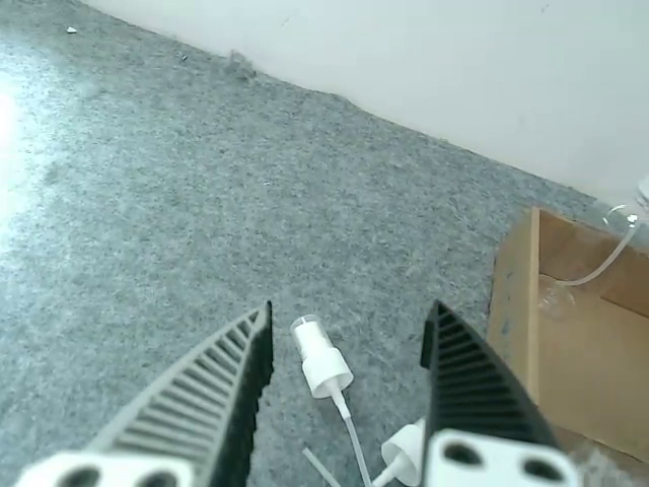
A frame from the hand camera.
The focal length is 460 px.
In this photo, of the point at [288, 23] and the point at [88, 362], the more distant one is the point at [288, 23].
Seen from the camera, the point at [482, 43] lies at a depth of 45.1 cm.
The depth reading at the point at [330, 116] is 48.0 cm.
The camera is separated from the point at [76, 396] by 27.3 cm.
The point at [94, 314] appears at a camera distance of 30.0 cm.
